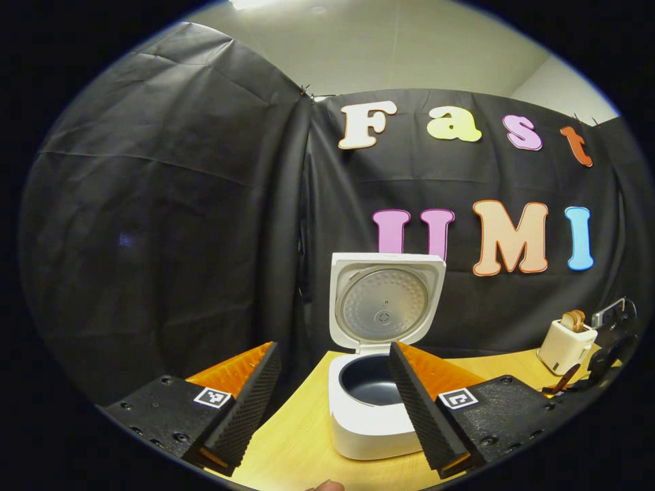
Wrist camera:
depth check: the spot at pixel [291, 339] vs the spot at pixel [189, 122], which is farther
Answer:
the spot at pixel [291, 339]
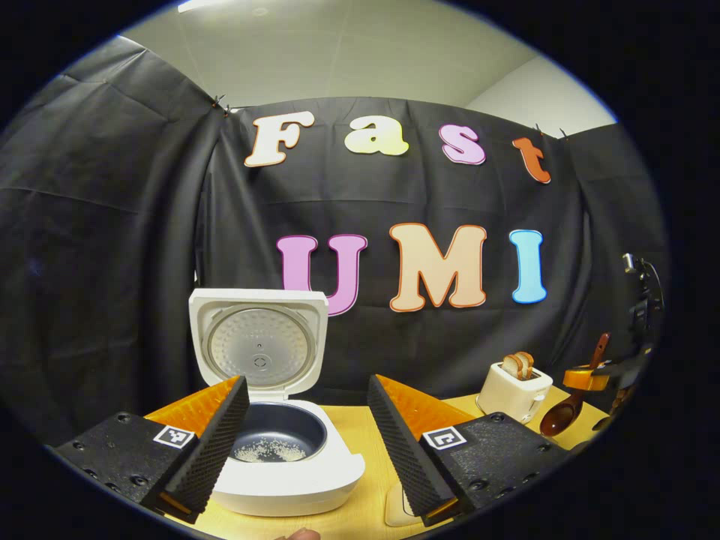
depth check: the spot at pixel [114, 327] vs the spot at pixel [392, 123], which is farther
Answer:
the spot at pixel [392, 123]
